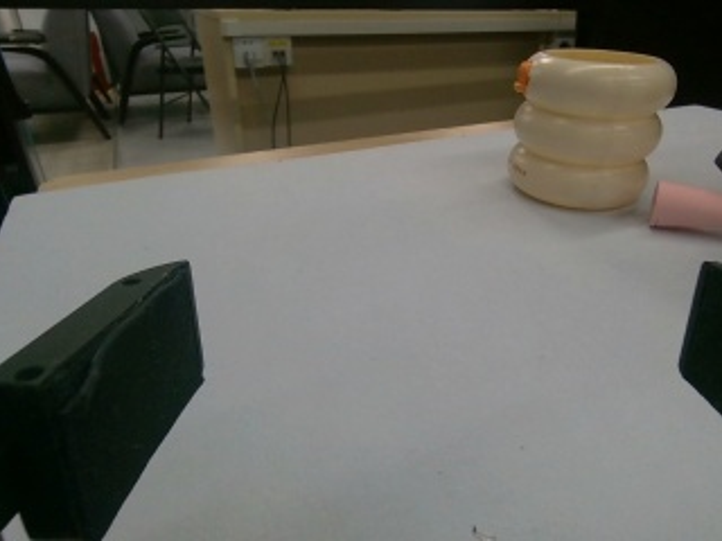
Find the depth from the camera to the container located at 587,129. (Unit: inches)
12.5 inches
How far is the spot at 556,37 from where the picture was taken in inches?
69.5 inches
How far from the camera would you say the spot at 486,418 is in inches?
7.3 inches
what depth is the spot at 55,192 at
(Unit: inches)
15.3 inches
